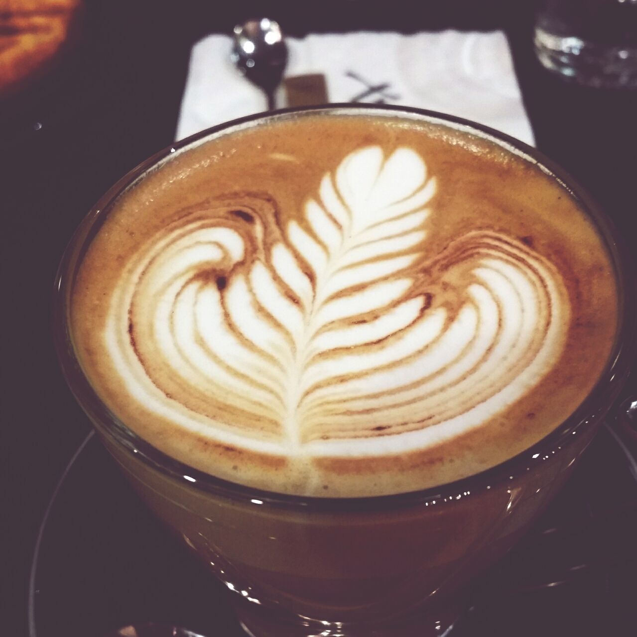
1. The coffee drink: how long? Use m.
0.101 meters
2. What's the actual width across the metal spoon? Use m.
0.019 meters
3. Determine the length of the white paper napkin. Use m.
0.110 meters
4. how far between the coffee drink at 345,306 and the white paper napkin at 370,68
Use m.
0.182 meters
